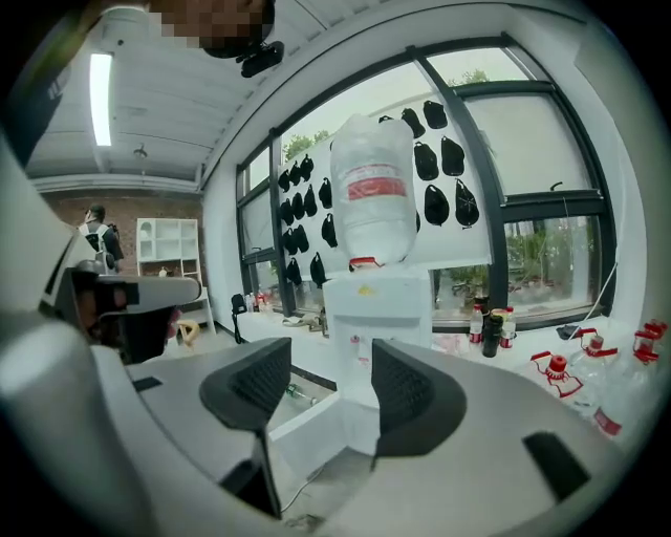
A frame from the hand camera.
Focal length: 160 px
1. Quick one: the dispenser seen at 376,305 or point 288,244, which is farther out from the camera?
Point 288,244
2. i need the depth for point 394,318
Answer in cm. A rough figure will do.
36cm
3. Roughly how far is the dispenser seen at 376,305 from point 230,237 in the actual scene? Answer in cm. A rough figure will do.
221cm
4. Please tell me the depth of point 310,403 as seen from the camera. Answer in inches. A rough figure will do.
31in
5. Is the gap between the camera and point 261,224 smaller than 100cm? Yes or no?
No
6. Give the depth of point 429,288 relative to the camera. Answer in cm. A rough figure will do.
33cm
